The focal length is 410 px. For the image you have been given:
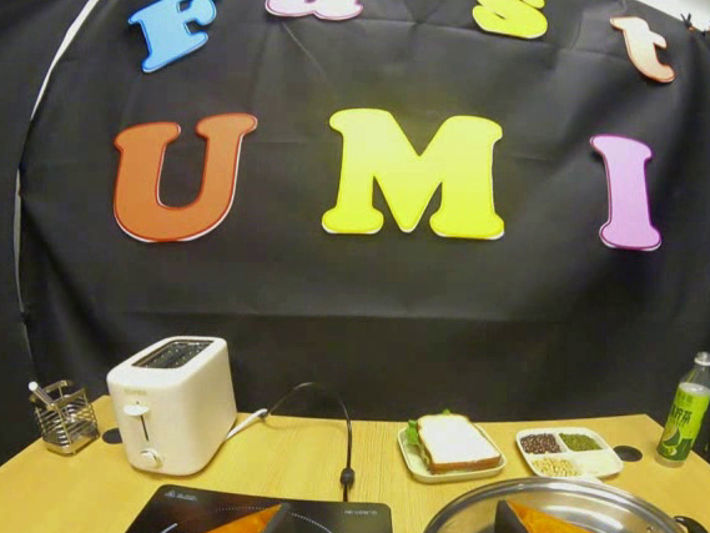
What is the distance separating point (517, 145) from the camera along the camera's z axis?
2.396 ft

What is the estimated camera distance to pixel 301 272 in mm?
742

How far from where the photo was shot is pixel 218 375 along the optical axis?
1.817ft

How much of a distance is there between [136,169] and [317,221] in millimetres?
415

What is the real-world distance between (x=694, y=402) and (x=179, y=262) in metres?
0.905

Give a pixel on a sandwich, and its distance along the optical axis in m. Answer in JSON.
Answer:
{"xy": [453, 444], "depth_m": 0.472}

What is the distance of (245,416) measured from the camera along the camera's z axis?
63.1 cm

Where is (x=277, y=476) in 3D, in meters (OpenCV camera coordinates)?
(-0.110, 0.303, 0.446)

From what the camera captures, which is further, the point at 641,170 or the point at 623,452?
the point at 641,170

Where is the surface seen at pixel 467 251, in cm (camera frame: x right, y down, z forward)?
(20.9, -3.6, 73.1)

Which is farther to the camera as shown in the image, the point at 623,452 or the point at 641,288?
the point at 641,288

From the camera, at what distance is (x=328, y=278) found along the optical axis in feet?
2.434

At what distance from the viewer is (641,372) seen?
2.198 feet

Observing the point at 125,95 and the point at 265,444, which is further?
the point at 125,95

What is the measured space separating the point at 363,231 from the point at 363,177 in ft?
0.389

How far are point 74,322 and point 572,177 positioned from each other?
109.3cm

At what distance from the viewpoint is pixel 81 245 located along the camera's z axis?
2.336 feet

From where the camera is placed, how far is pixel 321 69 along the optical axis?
749 millimetres
